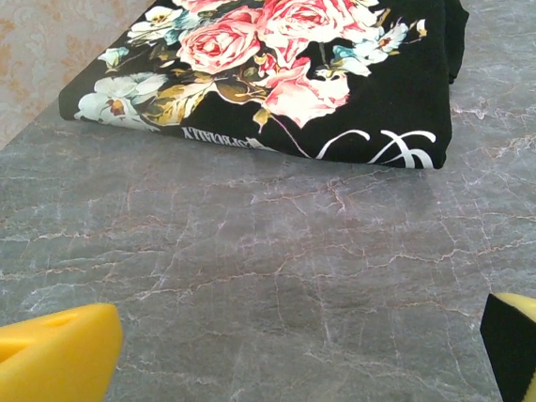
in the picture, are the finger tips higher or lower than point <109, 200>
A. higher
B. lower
B
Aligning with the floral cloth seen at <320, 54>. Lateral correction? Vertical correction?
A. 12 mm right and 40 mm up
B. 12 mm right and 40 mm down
A
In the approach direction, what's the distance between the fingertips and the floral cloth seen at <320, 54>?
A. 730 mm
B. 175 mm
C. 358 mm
B
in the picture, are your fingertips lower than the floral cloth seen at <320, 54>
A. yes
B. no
A
